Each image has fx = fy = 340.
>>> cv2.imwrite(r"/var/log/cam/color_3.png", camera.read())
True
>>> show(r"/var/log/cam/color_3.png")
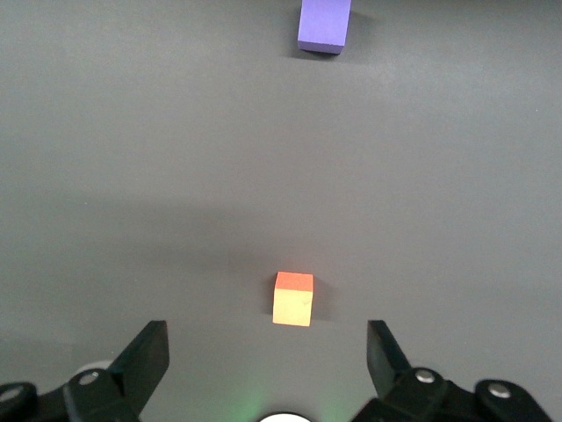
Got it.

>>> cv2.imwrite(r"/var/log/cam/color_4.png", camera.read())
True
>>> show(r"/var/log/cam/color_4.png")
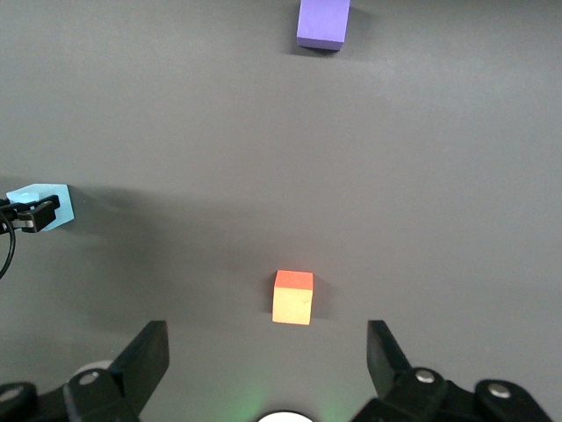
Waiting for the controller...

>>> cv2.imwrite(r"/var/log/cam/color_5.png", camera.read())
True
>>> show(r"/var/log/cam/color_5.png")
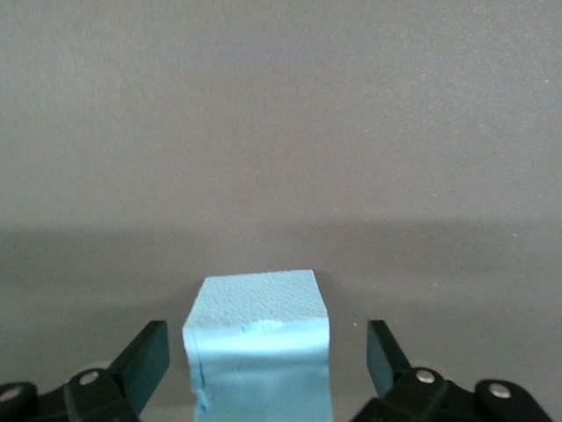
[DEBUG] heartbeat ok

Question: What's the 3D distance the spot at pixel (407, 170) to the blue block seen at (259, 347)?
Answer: Approx. 0.118m

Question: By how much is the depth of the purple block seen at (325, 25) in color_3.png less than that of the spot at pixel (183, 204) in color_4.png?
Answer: 0.136m

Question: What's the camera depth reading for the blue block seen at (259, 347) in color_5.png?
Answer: Approx. 0.130m

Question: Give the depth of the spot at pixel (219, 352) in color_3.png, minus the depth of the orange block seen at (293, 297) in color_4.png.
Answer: 0.111m

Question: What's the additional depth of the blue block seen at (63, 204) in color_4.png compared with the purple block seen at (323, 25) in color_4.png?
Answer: Approx. 0.132m

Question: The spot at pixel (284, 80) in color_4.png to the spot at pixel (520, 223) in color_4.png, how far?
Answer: Approx. 0.429m

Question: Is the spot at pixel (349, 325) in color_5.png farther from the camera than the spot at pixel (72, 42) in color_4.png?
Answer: No

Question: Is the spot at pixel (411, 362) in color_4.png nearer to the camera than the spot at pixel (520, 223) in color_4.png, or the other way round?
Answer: The spot at pixel (520, 223) in color_4.png

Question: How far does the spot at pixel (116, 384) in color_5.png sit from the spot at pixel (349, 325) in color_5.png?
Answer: Approx. 0.127m

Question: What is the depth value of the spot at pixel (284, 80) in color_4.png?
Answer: Approx. 0.501m

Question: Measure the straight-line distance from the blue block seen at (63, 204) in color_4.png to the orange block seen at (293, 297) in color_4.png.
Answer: Approx. 0.408m

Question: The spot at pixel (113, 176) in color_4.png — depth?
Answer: Approx. 0.561m

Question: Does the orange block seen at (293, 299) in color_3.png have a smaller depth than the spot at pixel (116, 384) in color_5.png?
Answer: No

